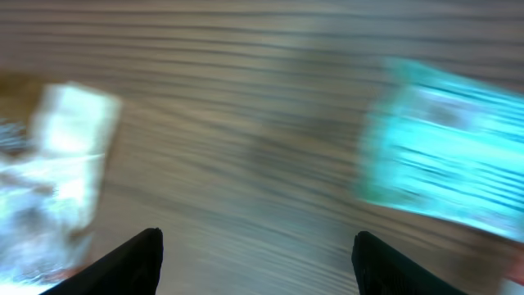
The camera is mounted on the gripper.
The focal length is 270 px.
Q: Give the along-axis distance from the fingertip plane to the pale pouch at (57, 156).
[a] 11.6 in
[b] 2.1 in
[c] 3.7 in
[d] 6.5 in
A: [c]
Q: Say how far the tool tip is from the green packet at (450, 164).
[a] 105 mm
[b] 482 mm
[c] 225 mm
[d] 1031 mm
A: [a]
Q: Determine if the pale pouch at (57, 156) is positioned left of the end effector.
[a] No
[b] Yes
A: [b]
